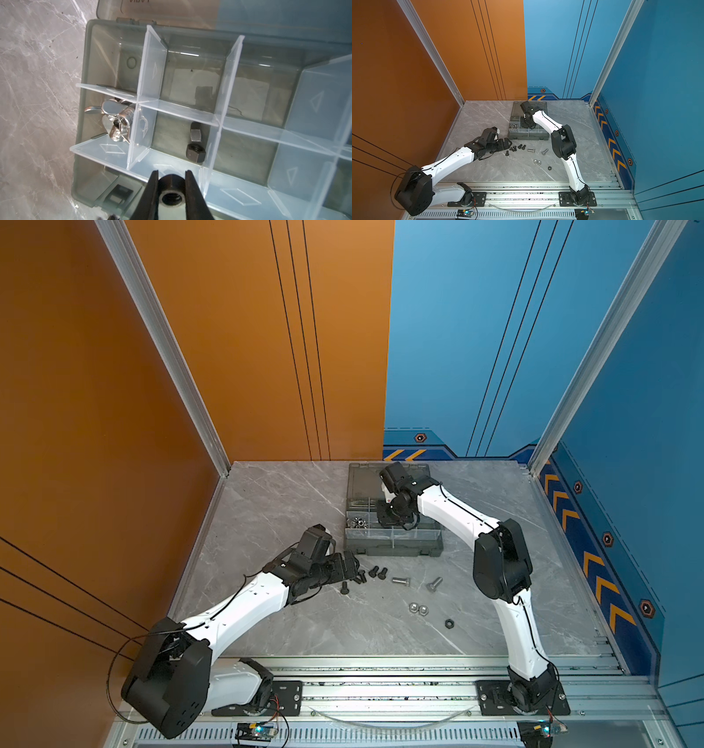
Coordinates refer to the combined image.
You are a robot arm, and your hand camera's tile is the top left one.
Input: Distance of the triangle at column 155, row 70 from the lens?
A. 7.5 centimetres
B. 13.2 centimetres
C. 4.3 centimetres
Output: B. 13.2 centimetres
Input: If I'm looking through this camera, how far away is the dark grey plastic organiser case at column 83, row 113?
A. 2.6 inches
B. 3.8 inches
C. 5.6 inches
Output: C. 5.6 inches
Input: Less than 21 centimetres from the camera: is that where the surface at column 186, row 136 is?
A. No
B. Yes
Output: B. Yes
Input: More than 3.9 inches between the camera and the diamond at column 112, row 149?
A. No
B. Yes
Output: B. Yes
